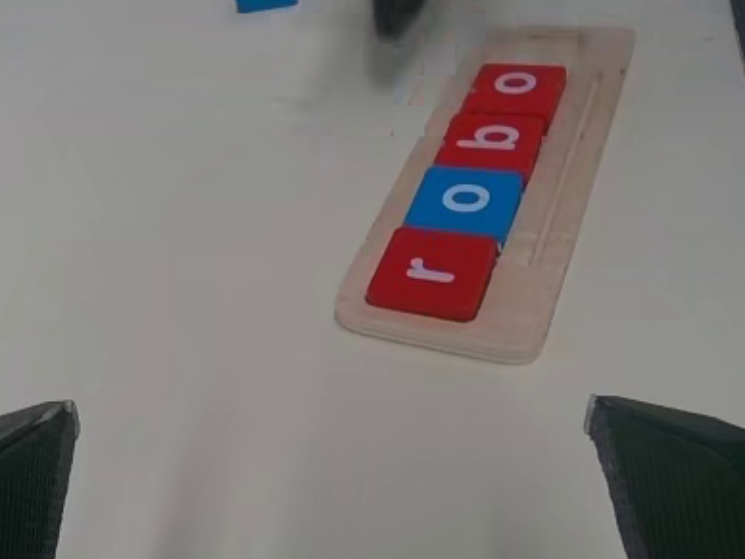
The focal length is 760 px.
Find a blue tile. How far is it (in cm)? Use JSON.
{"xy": [473, 202], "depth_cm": 22.1}
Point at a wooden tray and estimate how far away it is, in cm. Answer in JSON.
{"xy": [507, 333], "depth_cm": 19.4}
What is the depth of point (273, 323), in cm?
21.4
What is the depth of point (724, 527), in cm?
7.5
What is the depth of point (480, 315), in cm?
19.9
